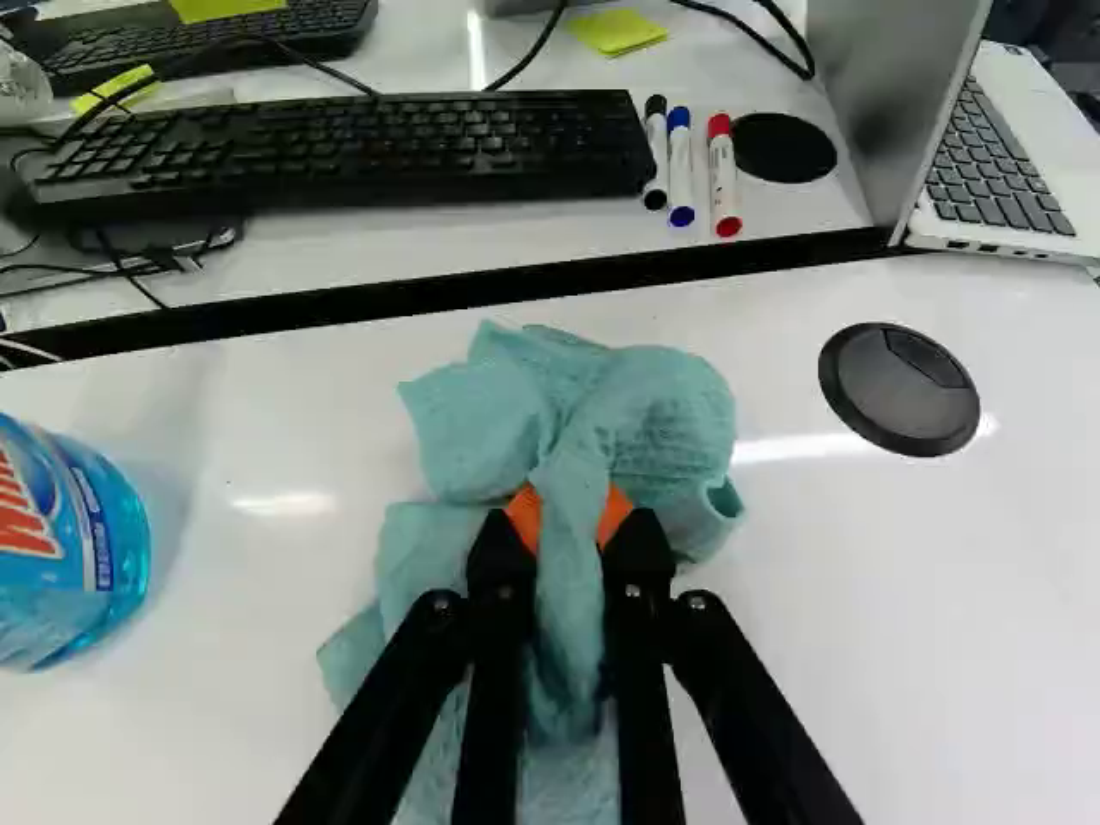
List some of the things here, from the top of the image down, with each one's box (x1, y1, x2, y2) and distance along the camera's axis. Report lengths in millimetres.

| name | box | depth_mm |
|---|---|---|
| silver laptop | [808, 0, 1100, 263] | 309 |
| yellow sticky note | [567, 9, 669, 57] | 394 |
| black keyboard | [926, 76, 1076, 235] | 295 |
| black keyboard | [19, 91, 655, 222] | 279 |
| black marker | [643, 95, 669, 211] | 286 |
| blue marker | [667, 107, 694, 227] | 277 |
| red marker | [708, 113, 742, 237] | 271 |

